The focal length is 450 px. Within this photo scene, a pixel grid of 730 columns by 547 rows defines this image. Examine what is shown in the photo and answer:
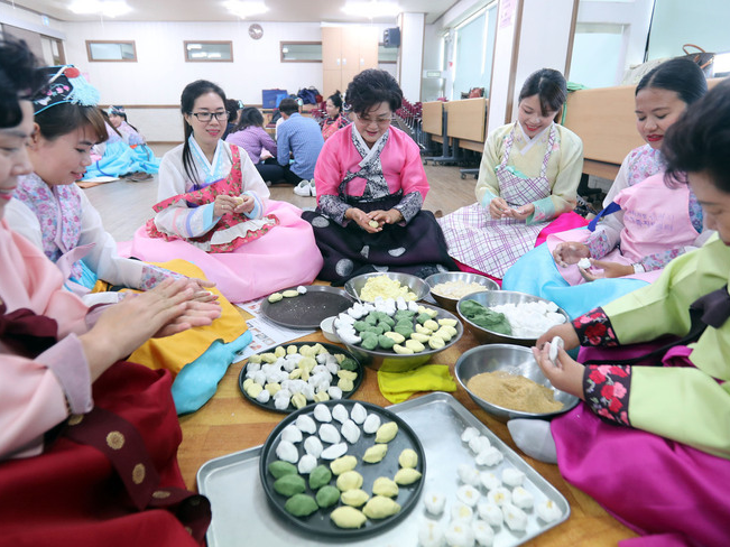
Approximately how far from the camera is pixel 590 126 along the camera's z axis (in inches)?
136

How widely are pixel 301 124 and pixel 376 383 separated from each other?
422cm

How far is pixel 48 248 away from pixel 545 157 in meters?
2.26

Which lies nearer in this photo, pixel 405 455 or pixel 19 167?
pixel 19 167

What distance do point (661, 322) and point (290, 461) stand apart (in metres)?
1.00

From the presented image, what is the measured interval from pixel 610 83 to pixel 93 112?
6.89 metres

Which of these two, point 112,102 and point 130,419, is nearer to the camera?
point 130,419

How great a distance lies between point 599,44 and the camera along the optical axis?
6245mm

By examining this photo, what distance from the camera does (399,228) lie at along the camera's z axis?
2.40 metres

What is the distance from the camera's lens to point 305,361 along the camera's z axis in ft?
4.83

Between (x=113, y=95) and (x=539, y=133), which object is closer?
(x=539, y=133)

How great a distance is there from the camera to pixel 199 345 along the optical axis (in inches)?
56.5

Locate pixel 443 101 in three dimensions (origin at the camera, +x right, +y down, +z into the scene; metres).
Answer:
(1.37, -3.01, 7.87)

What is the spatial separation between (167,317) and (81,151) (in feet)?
2.29

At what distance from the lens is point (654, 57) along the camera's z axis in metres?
5.46

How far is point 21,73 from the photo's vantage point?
726 millimetres

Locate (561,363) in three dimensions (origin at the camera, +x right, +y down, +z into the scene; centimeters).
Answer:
(48, 22, 110)

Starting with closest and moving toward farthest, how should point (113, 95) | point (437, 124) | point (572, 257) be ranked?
point (572, 257) < point (437, 124) < point (113, 95)

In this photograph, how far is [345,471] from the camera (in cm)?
102

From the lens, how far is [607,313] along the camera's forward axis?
47.8 inches

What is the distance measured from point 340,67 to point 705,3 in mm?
7778

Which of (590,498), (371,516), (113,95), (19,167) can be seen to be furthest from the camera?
(113,95)

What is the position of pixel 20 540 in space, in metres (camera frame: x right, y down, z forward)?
(-0.48, 0.37, 0.61)
